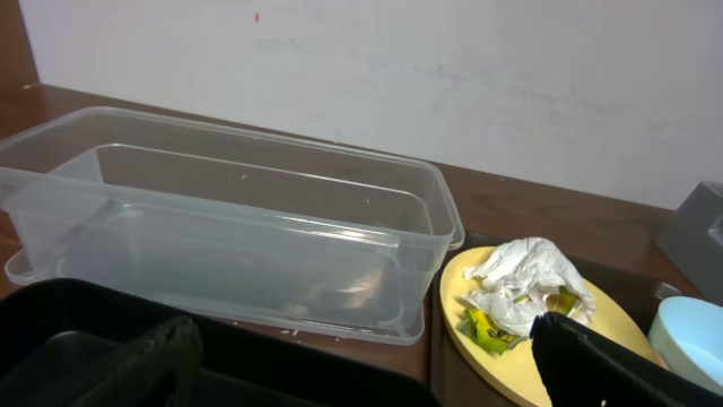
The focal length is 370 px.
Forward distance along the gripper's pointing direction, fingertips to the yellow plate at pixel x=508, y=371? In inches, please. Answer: 5.0 inches
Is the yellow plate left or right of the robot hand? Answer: Right
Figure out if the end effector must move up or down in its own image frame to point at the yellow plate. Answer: Down
